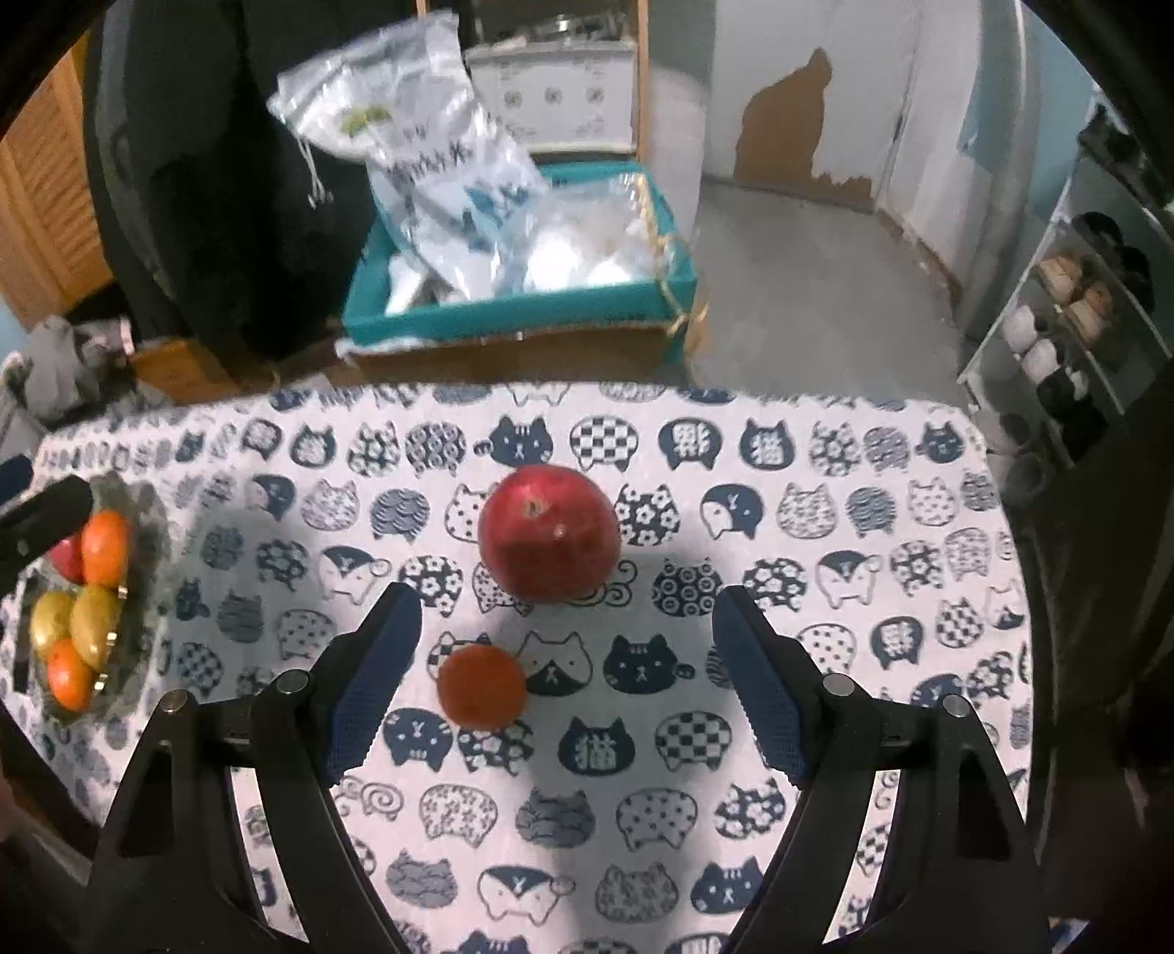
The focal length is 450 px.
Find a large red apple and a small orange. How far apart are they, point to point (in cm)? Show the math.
Large red apple: pixel (548, 531), depth ≈ 20.0 cm
Small orange: pixel (478, 680), depth ≈ 19.2 cm
Gap across the image ≈ 7.8 cm
Depth gap = 20.0 − 19.2 = 0.8 cm
Total distance = √(gap across the image² + depth gap²) = √(7.8² + 0.8²) = 7.8 cm
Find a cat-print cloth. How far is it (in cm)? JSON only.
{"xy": [625, 816], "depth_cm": 18.2}
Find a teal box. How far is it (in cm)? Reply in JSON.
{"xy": [637, 303], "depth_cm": 39.8}
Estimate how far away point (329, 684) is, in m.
0.071
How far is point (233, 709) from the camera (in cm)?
6.2
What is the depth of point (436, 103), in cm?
36.0
